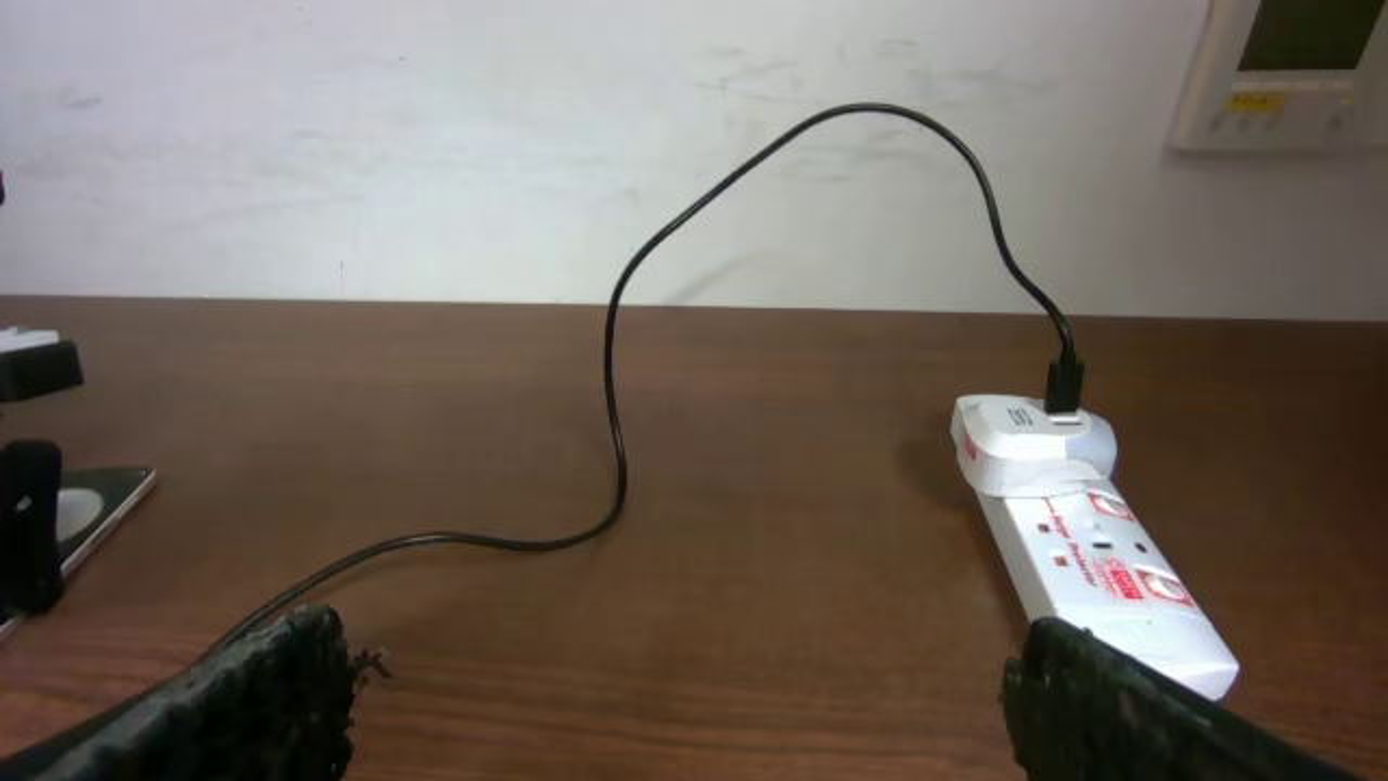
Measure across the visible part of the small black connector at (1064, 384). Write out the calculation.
True size ≈ 3.1 cm
Endpoints: (1061, 412), (1068, 352)
Size in the image = sqrt((1068 - 1061)^2 + (412 - 352)^2) = 60 px
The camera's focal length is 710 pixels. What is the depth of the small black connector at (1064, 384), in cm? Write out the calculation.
Distance = focal length * true size / size in the image = 710 * 3.1 / 60 = 36.7 cm
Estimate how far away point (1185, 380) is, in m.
0.510
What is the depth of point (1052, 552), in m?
0.316
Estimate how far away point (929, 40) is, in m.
0.512
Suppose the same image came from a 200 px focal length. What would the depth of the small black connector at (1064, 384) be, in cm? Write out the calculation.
Distance = focal length * true size / size in the image = 200 * 3.1 / 60 = 10.3 cm
